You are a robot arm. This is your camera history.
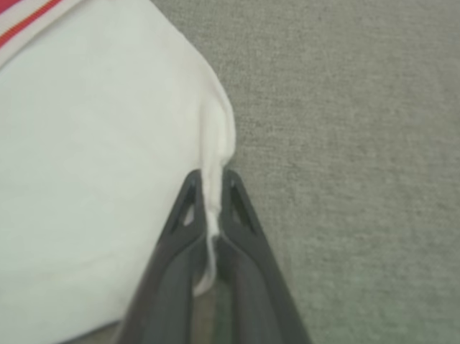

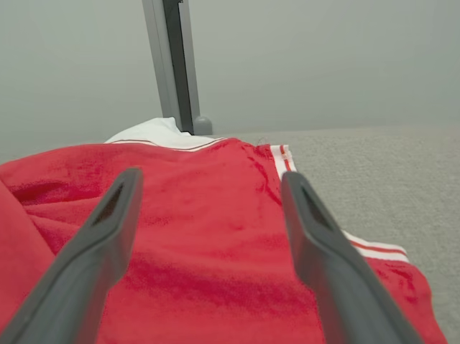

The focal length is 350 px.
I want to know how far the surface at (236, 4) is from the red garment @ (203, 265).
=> 562 millimetres.
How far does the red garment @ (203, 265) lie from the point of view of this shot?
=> 203 millimetres.
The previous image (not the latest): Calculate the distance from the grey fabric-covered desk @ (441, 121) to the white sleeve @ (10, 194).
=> 145 millimetres.
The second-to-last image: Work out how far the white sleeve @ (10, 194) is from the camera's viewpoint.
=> 98 millimetres.
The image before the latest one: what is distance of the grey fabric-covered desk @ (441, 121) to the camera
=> 130 millimetres.
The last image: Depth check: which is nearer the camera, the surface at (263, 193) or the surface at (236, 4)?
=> The surface at (263, 193).
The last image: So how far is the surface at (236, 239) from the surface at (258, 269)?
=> 27 millimetres.
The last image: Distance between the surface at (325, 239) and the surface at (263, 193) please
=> 189 millimetres.
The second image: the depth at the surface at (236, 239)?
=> 222 millimetres.
